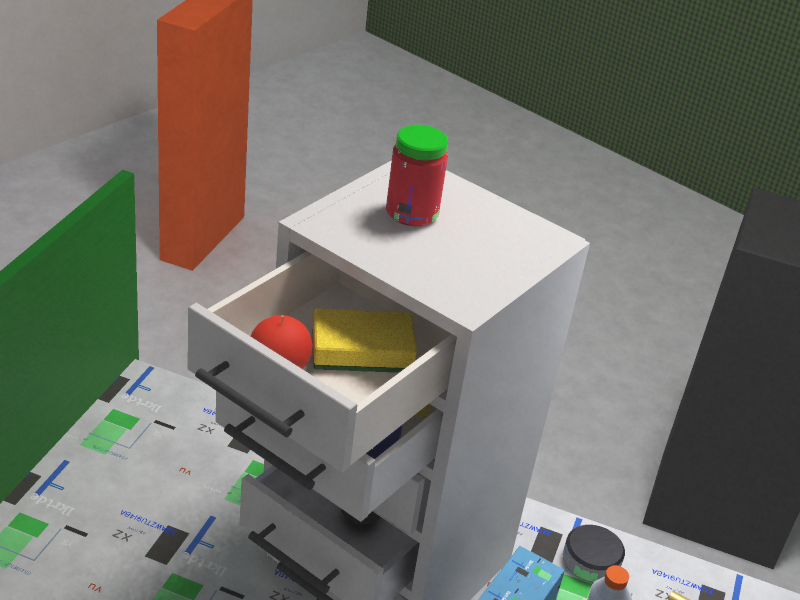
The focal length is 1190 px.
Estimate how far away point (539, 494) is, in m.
3.10
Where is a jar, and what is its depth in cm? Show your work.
Location: (417, 175)
Opposite edges: (411, 225), (423, 125)
Size in pixels = √((423 - 411)² + (225 - 125)²) = 101 px
Physical size ≈ 11.4 cm
Distance from the camera = focal length × physical size / size in pixels = 1190 × 11.4 / 101 = 134.3 cm
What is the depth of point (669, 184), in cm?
446.2
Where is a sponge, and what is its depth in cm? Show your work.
Location: (363, 340)
Opposite edges: (313, 338), (415, 342)
Size in pixels = √((415 - 313)² + (342 - 338)²) = 102 px
Physical size ≈ 11.3 cm
Distance from the camera = focal length × physical size / size in pixels = 1190 × 11.3 / 102 = 131.8 cm
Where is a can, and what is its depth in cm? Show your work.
Location: (592, 551)
Opposite edges: (565, 544), (621, 562)
Size in pixels = √((621 - 565)² + (562 - 544)²) = 59 px
Physical size ≈ 8.3 cm
Distance from the camera = focal length × physical size / size in pixels = 1190 × 8.3 / 59 = 167.4 cm
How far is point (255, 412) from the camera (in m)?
1.18
